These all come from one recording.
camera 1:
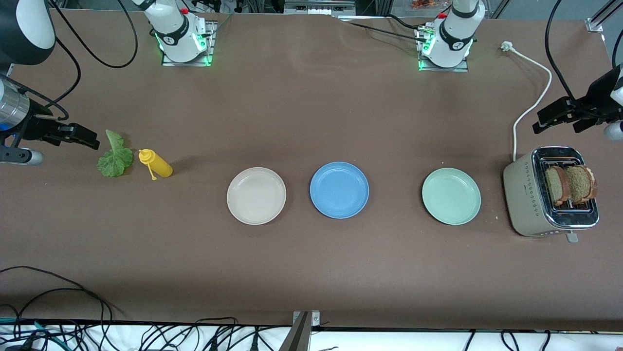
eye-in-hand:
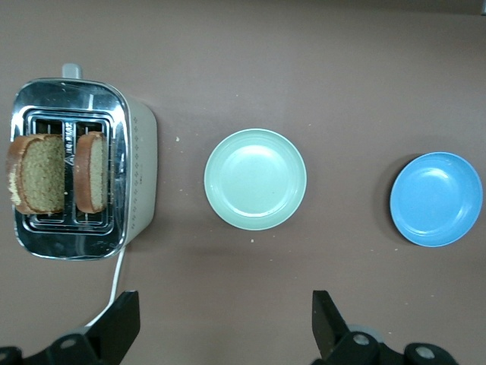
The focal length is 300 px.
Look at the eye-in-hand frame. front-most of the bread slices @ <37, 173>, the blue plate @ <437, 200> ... The bread slices.
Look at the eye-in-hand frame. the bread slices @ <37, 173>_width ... 3 in.
